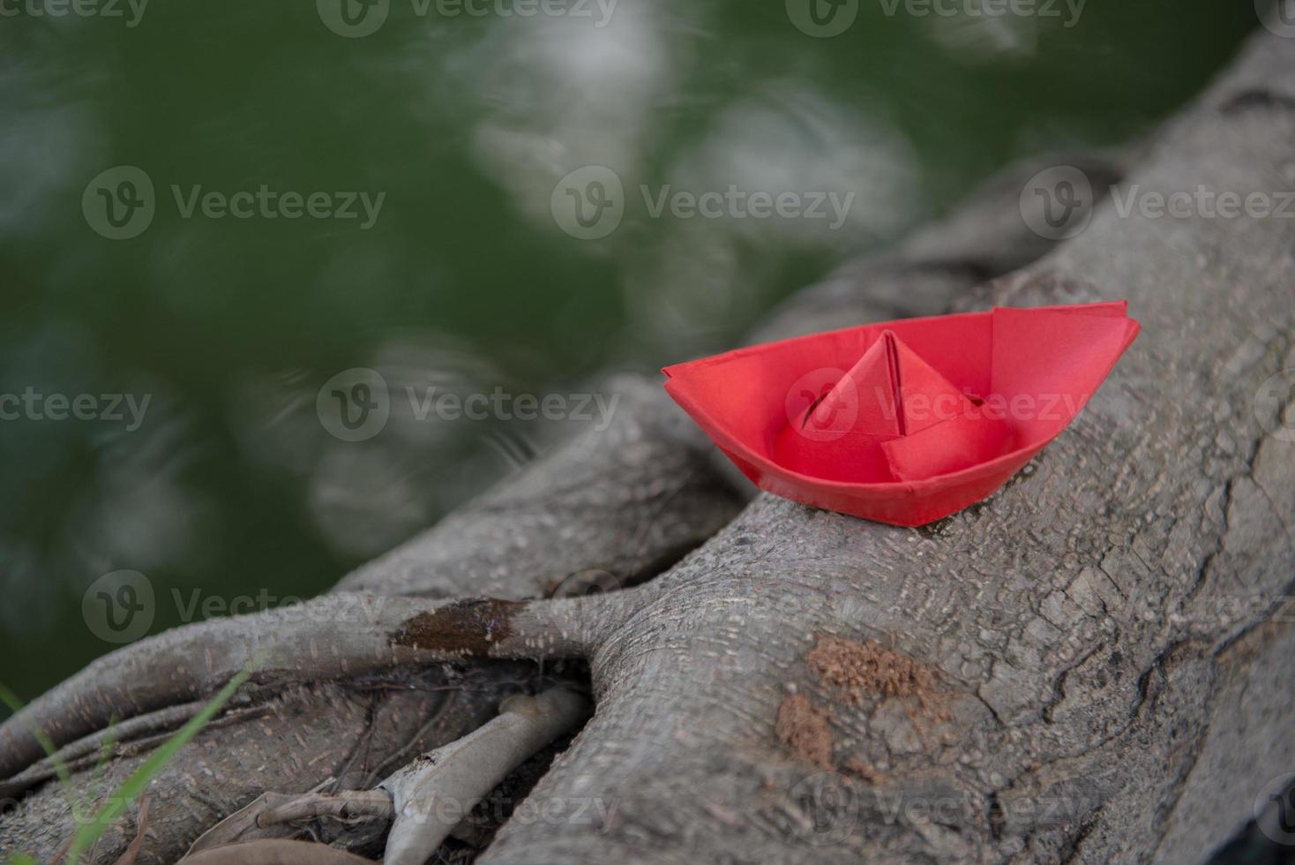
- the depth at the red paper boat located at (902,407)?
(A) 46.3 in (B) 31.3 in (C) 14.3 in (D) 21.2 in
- C
